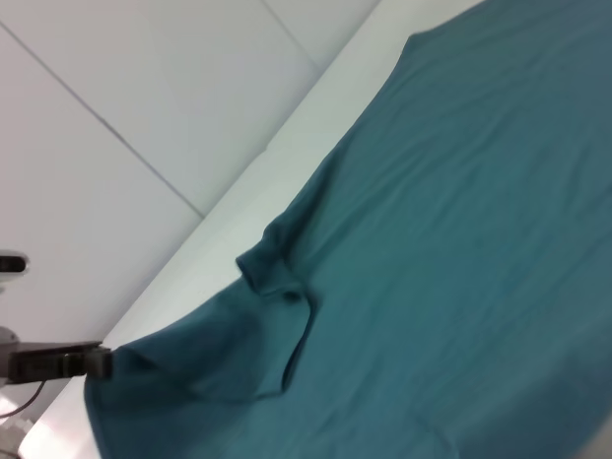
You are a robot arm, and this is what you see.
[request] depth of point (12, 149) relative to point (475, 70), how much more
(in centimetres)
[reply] Approx. 25.0 cm
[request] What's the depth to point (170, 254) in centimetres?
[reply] Approx. 101.5 cm
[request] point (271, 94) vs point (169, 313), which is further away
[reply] Point (271, 94)
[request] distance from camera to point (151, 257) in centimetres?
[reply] Approx. 99.5 cm
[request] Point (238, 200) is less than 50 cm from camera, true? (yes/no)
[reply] No
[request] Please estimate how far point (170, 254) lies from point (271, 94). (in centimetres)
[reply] Approx. 35.6 cm
